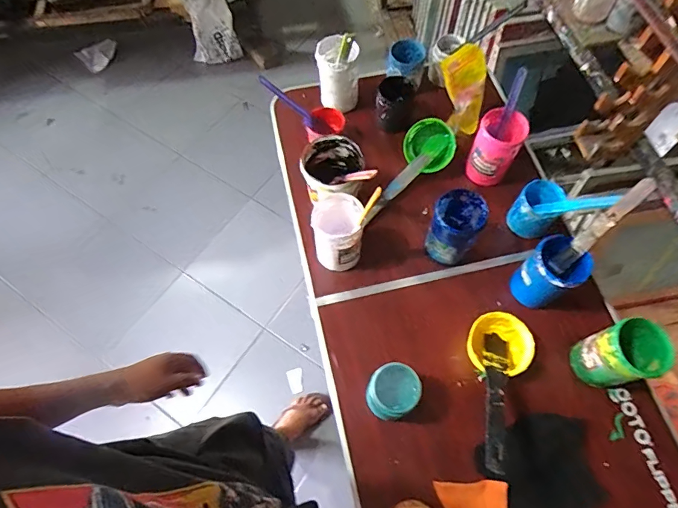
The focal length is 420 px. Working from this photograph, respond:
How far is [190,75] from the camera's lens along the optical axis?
81.20 inches

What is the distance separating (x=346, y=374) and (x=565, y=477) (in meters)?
0.410

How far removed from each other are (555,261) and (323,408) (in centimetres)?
89.4

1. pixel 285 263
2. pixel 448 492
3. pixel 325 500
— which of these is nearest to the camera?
pixel 448 492

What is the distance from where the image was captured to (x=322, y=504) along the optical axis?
1.249 m

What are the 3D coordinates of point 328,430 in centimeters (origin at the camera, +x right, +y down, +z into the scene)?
(-3.3, 55.9, 134.6)

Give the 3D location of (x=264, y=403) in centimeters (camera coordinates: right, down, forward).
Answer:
(-23.9, 48.6, 139.3)

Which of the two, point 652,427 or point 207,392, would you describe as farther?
point 207,392

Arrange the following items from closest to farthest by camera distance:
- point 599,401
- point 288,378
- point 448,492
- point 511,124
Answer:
point 448,492
point 599,401
point 511,124
point 288,378

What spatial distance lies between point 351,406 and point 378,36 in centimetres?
184.9

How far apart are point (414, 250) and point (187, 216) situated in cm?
117.5

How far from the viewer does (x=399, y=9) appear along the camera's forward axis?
6.737 ft

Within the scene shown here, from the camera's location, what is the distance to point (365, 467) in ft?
2.391

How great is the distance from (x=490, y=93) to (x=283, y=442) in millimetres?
874

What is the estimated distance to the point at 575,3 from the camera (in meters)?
1.060

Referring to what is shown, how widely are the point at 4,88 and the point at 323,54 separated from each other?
1.708 m

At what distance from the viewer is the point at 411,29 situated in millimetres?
1999

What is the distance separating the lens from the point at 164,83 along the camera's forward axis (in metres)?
1.904

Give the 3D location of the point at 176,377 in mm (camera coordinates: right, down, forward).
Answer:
(-232, 177, 624)

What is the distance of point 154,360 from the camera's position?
2.026ft

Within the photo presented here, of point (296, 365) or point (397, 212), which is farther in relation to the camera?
point (296, 365)

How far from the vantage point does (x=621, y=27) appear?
102.1cm

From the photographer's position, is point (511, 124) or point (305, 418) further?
point (305, 418)
